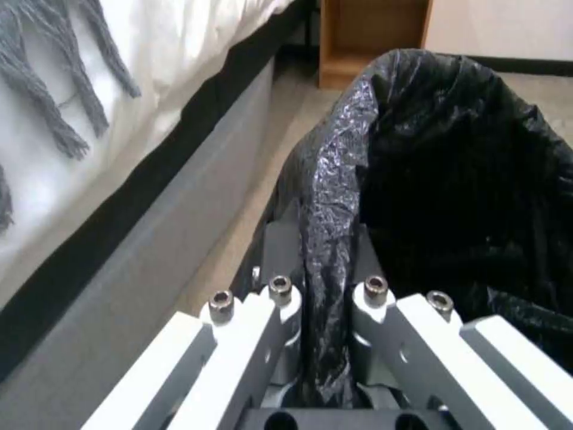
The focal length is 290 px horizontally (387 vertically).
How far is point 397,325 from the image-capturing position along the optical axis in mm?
77

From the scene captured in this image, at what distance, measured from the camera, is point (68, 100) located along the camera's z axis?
0.264 meters

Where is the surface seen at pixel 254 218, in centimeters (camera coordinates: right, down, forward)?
(-8.6, 0.4, 74.6)

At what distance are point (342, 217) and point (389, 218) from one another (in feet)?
0.365

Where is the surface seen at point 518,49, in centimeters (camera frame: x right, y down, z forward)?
(97.3, -52.7, 121.6)

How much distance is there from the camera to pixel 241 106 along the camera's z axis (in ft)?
2.419

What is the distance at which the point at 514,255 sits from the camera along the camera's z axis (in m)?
0.196

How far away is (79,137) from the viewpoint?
266 mm

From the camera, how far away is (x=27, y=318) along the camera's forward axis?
30.4 cm

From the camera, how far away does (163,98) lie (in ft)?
1.345

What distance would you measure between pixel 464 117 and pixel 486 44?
1.411 meters

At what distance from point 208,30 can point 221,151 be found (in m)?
0.212

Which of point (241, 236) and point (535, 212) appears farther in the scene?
point (241, 236)

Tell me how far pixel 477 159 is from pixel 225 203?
1.889 ft

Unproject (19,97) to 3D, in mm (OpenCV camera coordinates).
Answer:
(-212, -71, 228)

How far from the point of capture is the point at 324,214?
0.342 ft

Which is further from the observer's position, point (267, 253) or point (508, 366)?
point (267, 253)

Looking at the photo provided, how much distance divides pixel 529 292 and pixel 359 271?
0.170 meters

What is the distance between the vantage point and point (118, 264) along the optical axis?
1.362ft

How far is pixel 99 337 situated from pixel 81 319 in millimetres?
47

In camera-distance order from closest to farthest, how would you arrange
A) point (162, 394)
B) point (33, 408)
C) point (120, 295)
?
point (162, 394)
point (33, 408)
point (120, 295)

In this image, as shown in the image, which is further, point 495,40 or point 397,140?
point 495,40

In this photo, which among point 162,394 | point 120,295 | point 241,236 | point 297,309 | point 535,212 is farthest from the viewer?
point 241,236
